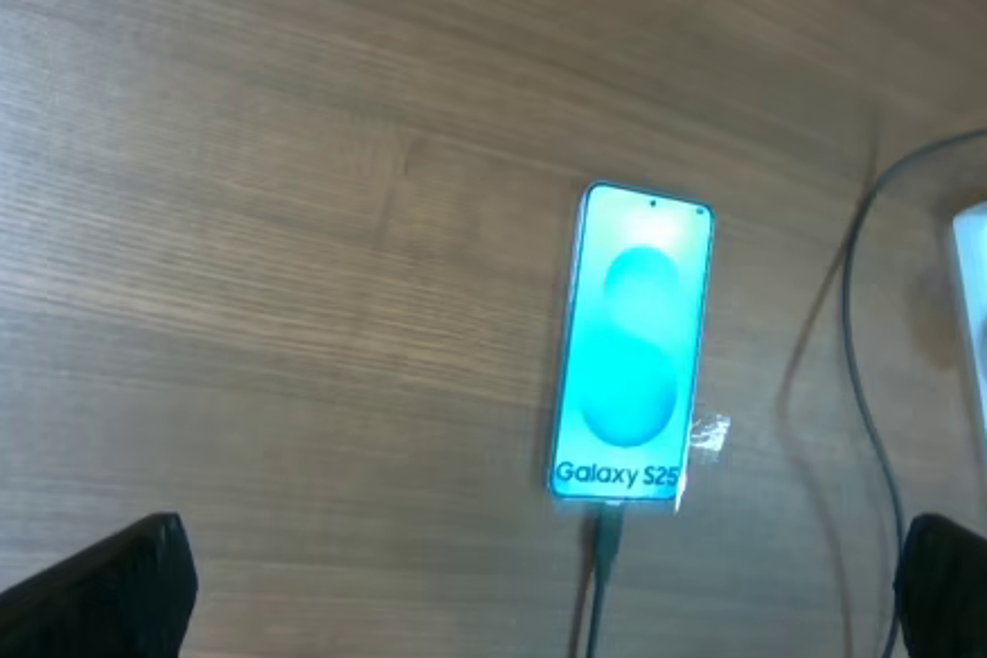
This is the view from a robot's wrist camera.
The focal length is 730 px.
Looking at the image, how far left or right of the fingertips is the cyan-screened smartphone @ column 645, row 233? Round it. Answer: 4 centimeters right or so.
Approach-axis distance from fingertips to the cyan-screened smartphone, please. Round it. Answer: 25 centimeters more.
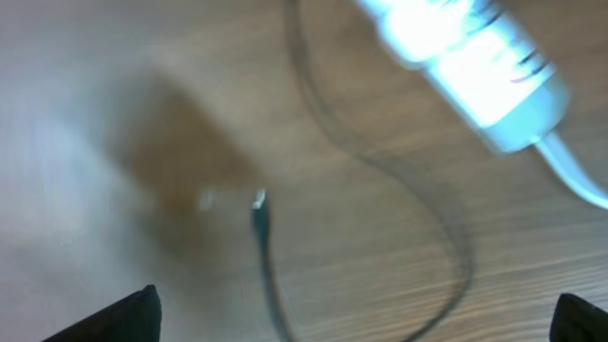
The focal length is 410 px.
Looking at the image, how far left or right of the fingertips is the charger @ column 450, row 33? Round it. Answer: 7 centimeters right or so.
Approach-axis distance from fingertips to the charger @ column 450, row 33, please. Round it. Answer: 24 centimeters more.
